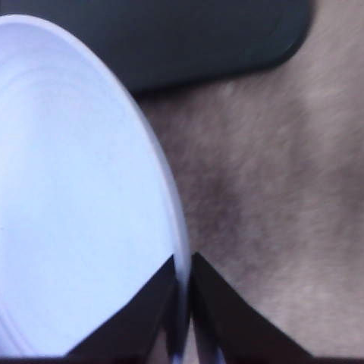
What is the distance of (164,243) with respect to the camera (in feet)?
0.414

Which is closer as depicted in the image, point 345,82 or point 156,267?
point 156,267

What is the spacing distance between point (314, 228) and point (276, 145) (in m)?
0.044

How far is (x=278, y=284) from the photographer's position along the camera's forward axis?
167 mm

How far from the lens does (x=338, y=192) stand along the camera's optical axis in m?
0.157

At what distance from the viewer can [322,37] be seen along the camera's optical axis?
166mm

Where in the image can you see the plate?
[49, 204]

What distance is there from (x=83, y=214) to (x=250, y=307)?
0.334ft

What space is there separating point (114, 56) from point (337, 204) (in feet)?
0.528

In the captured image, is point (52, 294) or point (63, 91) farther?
point (52, 294)

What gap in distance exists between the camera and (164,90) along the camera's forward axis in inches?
8.19

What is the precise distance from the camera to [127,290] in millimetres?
147

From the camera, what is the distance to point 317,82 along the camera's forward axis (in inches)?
6.52

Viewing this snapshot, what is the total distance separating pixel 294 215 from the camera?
0.545 feet

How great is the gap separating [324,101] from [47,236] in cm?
15.7

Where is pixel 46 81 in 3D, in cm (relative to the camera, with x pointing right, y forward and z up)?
(-6.2, 15.8, 4.6)

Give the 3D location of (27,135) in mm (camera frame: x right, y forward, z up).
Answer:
(-81, 181, 24)

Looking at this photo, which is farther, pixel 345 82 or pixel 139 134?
pixel 345 82
